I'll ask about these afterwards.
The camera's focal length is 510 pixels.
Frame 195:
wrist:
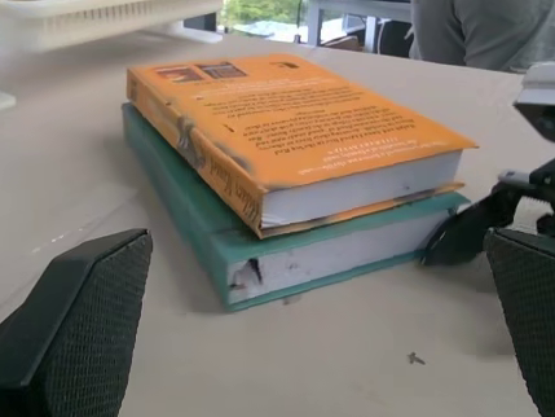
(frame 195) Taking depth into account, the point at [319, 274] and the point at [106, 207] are 150 millimetres apart.
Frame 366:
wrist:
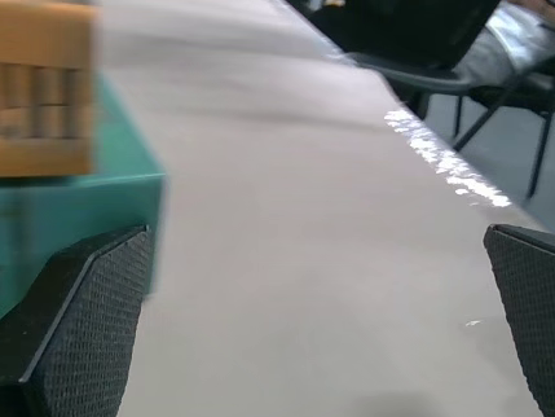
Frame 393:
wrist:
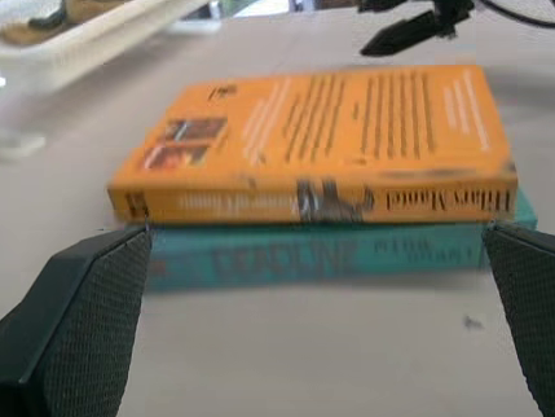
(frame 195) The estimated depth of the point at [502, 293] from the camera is 96 millimetres.
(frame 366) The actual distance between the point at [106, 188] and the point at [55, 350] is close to 40 millimetres.
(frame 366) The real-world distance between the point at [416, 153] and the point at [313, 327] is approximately 134 millimetres.
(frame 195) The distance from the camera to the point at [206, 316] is 248 millimetres.
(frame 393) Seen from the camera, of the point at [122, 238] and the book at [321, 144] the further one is the book at [321, 144].
